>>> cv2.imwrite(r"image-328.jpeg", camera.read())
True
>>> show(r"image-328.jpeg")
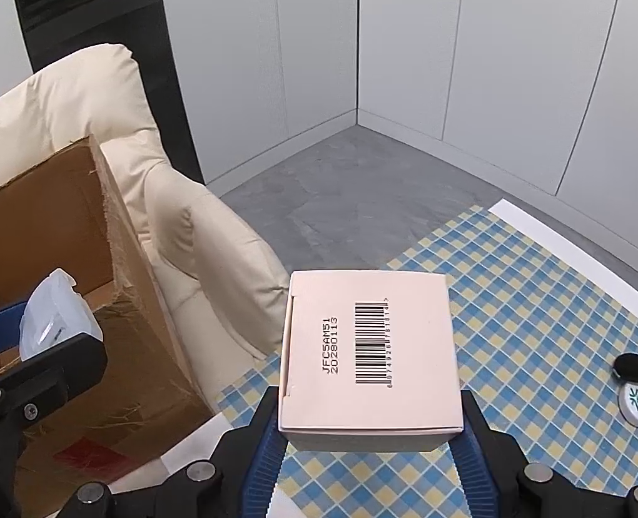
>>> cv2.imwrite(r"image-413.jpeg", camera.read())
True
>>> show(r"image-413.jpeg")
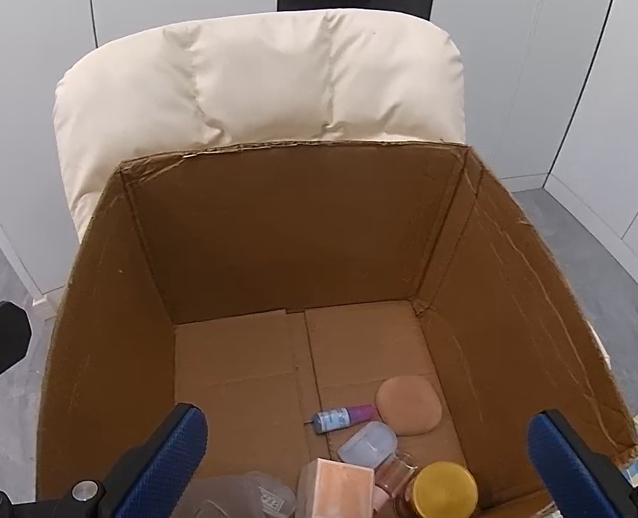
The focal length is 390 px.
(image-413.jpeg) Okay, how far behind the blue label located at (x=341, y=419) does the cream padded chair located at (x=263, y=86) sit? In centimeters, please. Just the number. 9.2
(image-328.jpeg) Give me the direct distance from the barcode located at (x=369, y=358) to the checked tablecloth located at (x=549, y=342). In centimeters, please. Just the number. 33.9
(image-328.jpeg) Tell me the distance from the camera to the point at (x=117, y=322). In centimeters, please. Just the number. 21.6
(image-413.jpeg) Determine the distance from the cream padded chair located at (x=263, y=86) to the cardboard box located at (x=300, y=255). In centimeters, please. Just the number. 21.4
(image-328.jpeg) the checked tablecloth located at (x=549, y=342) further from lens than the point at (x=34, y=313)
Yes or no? Yes.
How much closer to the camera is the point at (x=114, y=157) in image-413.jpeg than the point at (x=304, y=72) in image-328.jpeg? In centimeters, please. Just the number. 92.4
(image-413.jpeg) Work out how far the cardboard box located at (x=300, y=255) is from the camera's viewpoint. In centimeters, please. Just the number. 37.0
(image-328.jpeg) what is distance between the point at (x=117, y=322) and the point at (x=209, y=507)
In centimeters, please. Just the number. 18.2
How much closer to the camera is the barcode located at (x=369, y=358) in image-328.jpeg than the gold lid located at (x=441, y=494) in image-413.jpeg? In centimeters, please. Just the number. 14.2
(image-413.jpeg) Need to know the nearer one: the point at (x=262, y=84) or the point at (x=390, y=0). point at (x=262, y=84)
